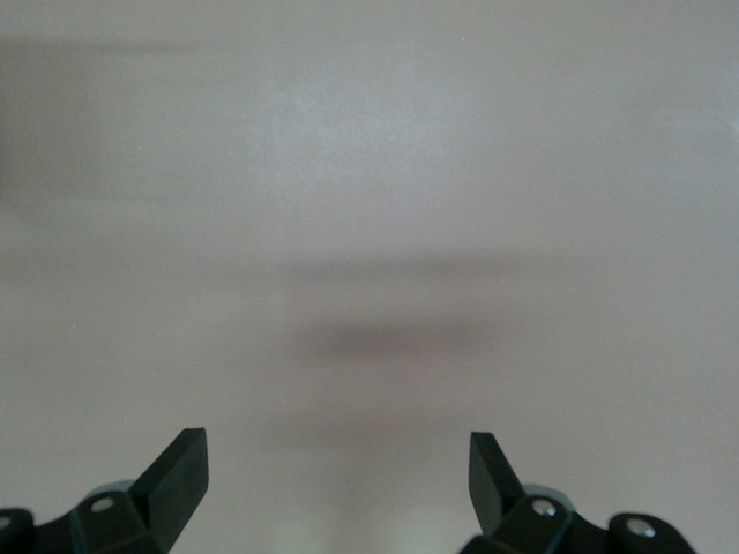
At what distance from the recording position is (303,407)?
0.59 metres

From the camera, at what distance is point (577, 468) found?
60.8 cm

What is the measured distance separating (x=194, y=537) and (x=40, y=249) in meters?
0.44

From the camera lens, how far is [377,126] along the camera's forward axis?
52.3cm

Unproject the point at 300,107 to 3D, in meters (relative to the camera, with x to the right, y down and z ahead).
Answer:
(-0.083, -0.199, 0.519)

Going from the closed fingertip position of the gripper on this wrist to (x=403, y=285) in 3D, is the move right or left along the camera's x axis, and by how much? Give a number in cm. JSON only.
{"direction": "right", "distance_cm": 5.0}

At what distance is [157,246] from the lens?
0.55 metres

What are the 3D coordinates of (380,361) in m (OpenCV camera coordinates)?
(0.010, 0.107, 0.578)

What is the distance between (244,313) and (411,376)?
0.754 ft

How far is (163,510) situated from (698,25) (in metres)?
0.67

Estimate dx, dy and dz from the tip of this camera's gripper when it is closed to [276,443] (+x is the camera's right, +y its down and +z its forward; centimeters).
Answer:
(-11.8, 16.3, 43.7)

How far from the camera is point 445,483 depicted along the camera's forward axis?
61.2cm

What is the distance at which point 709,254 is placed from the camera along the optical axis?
0.55 m

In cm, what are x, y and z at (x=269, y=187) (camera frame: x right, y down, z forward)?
(-12.3, -11.0, 53.6)

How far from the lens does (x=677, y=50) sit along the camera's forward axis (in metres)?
0.51

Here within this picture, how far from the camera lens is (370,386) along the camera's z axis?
58.4 cm

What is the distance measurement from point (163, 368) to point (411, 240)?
362 millimetres

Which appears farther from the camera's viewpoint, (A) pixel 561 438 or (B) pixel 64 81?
(A) pixel 561 438

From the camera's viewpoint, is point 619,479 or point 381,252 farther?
point 619,479

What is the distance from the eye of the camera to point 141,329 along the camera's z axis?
0.57 m

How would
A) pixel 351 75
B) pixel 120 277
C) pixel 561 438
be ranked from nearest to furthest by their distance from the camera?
pixel 351 75 < pixel 120 277 < pixel 561 438

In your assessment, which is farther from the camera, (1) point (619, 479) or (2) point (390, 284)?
(1) point (619, 479)

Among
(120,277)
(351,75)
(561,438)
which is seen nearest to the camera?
(351,75)

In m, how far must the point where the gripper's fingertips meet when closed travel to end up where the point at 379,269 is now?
0.40

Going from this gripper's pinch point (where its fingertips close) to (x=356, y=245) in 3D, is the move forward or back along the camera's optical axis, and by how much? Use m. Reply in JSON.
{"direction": "forward", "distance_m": 0.386}

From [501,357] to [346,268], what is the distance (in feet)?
0.76

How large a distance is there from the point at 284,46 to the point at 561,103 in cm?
32.7
